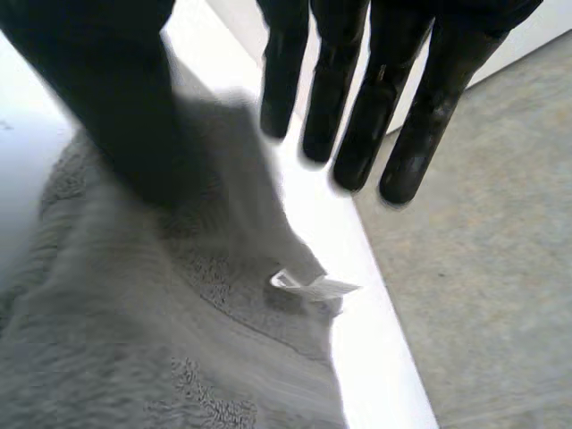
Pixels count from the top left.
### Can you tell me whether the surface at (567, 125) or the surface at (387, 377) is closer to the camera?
the surface at (387, 377)

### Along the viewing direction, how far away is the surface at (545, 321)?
0.507 m

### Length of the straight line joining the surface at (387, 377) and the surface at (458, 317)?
0.206 m

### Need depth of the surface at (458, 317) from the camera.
0.572 m

